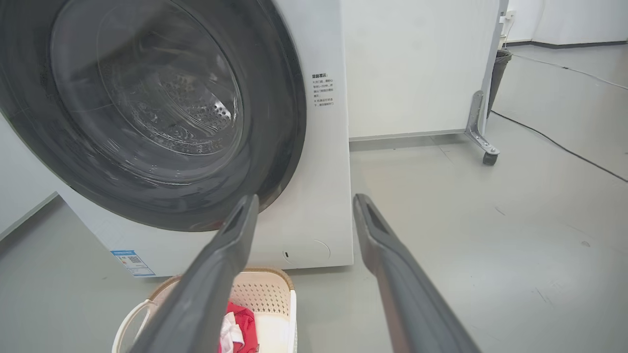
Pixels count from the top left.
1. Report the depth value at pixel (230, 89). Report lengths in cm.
The depth is 38.9 centimeters.
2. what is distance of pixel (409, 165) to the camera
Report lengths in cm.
Approximately 100.4 centimeters.
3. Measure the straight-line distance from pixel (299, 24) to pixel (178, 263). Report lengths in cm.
About 58.6 centimeters.
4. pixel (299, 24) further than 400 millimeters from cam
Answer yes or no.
no
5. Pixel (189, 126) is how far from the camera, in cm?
Roughly 45.7 centimeters.
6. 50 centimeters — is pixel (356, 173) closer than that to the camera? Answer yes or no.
no
